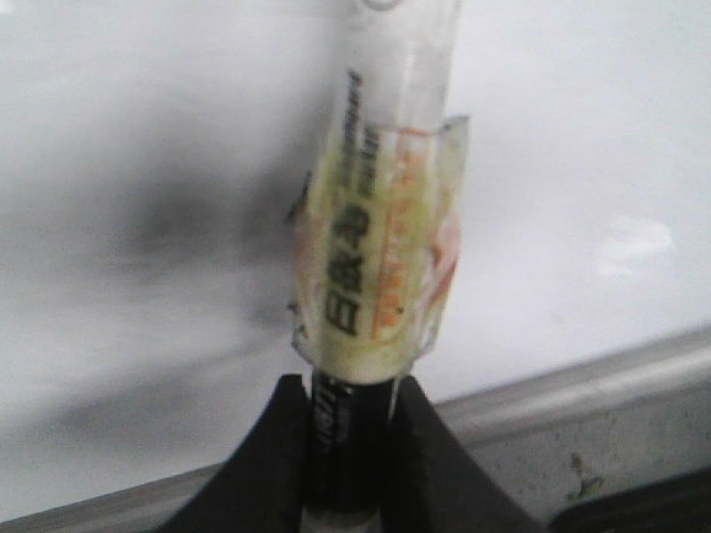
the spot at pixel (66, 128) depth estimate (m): 0.11
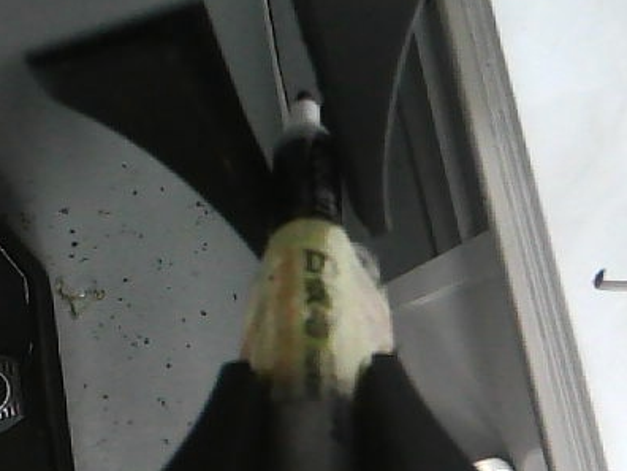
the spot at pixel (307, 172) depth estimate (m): 0.15
